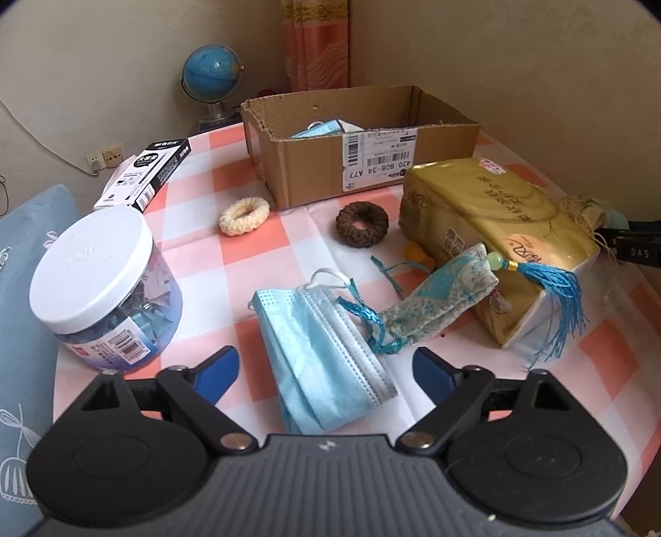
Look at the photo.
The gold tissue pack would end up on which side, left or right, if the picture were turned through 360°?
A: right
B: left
A: right
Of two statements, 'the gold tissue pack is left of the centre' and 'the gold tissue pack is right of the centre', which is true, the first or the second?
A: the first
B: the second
B: the second
